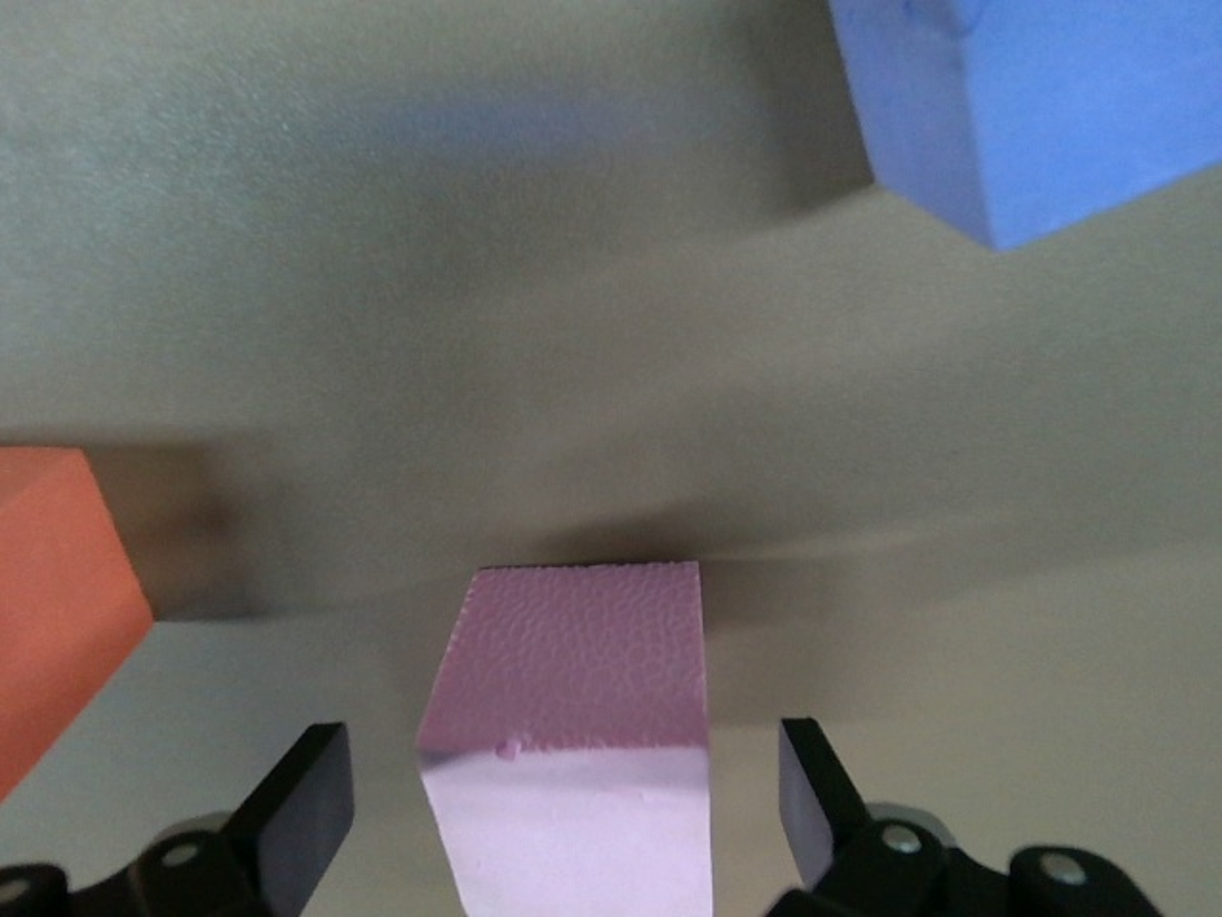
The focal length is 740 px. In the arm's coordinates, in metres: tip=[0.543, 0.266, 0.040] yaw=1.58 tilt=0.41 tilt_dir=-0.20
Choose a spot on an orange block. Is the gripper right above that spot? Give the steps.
Orange block: pixel (73, 610)
Where the gripper would land: (567, 730)
Error right in the image ≈ -0.128 m
Error up in the image ≈ 0.010 m
Image right, in the arm's axes = (cos(yaw), sin(yaw)) = (cos(1.58), sin(1.58)) = (-0.009, 1.000)
Image up, in the arm's axes = (-sin(yaw), cos(yaw)) = (-1.000, -0.009)
Move = error right × image right + error up × image up = -0.128 × (-0.009, 1.000) + 0.010 × (-1.000, -0.009) = (-0.009, -0.128) m
New position = tip + move = (0.543, 0.266) + (-0.009, -0.128) = (0.534, 0.138) m
Distance to move = √((-0.009)² + (-0.128)²) = 0.128 m
Lined up (within 0.02 m)? 0.128 ≥ 0.02, so no
